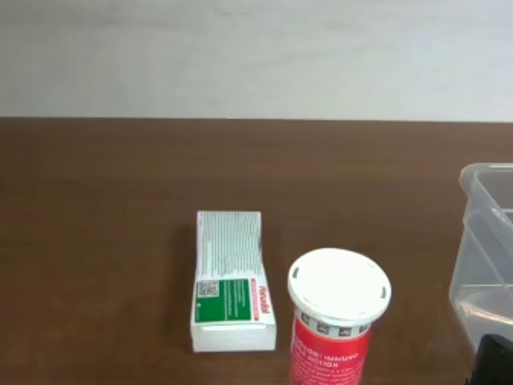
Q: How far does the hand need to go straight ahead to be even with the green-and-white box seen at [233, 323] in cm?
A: About 15.9 cm
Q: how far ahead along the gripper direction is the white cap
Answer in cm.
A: About 6.1 cm
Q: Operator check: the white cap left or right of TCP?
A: Right
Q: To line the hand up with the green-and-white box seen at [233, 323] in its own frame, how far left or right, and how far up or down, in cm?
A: Left 0.1 cm and down 12.9 cm
